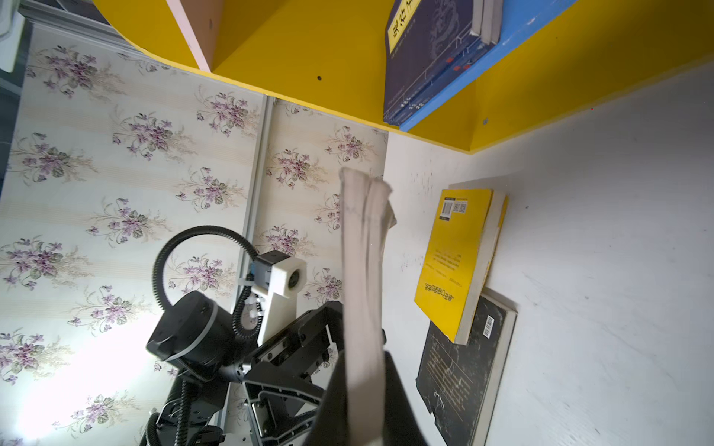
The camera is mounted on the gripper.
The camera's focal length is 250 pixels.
- Whats the length of the yellow book seen at (472, 209)
- around 0.209 meters
- Is it the navy book seen at (427, 36) or the black book seen at (459, 370) that's farther from the camera?
- The black book is more distant.
- Compute the depth of the yellow book seen at (472, 209) in camera coordinates.
- Its depth is about 0.379 meters.
